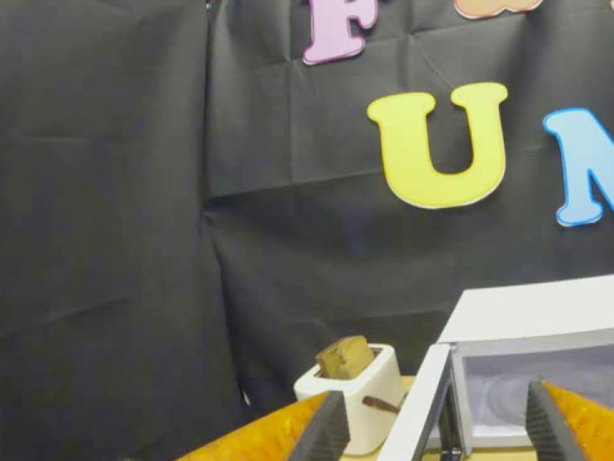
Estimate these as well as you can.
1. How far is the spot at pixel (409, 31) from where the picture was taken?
approximately 94.6 cm
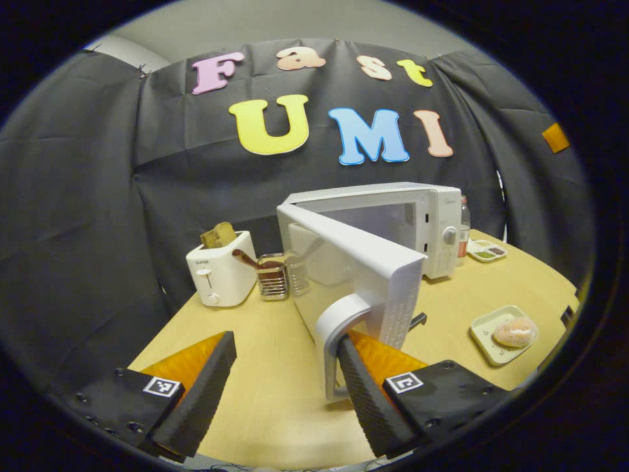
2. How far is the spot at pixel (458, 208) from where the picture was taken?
approximately 42.6 cm
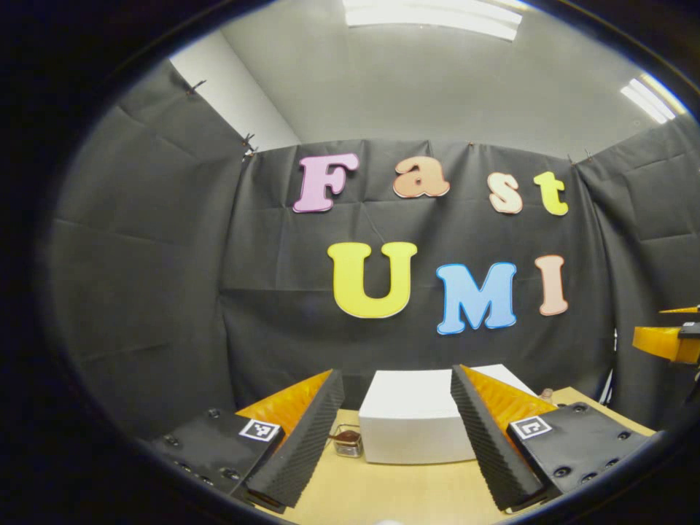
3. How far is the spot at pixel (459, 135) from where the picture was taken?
approximately 165.5 cm
